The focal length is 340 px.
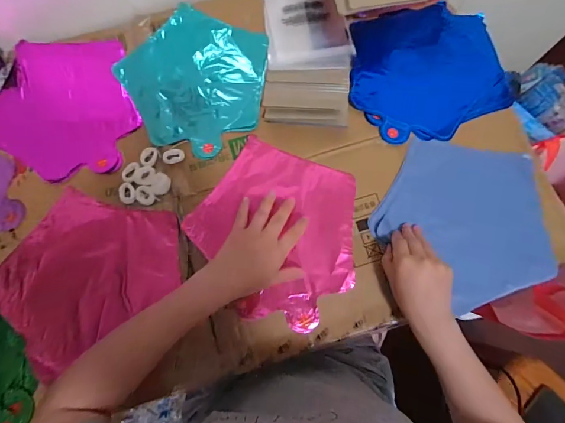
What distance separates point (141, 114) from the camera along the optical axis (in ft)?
1.657

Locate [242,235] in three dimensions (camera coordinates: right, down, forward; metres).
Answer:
(-0.048, 0.029, 0.408)

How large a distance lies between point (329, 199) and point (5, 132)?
0.484 metres

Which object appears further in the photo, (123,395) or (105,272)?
(105,272)

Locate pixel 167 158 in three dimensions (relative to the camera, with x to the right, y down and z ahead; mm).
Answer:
(-163, -76, 482)

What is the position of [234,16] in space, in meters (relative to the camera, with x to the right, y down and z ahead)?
(-0.078, -0.318, 0.552)

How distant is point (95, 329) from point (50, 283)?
0.086 meters

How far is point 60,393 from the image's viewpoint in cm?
32.9

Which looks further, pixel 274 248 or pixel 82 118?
pixel 82 118

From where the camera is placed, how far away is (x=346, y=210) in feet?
1.548

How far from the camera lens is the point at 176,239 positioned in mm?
469

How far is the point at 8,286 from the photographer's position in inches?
17.37

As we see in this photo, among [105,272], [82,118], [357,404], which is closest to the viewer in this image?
[357,404]

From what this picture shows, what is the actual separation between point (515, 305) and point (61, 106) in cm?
92.6

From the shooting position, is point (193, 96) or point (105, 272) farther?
point (193, 96)

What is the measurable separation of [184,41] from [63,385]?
493mm

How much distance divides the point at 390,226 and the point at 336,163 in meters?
0.118

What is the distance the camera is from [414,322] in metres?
0.403

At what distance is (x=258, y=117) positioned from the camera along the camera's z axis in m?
0.508

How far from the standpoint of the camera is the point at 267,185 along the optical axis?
475 mm

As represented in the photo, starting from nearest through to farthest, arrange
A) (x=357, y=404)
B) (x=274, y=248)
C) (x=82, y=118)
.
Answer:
(x=357, y=404) < (x=274, y=248) < (x=82, y=118)

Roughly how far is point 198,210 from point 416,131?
341 mm

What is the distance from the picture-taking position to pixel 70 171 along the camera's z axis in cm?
49.1
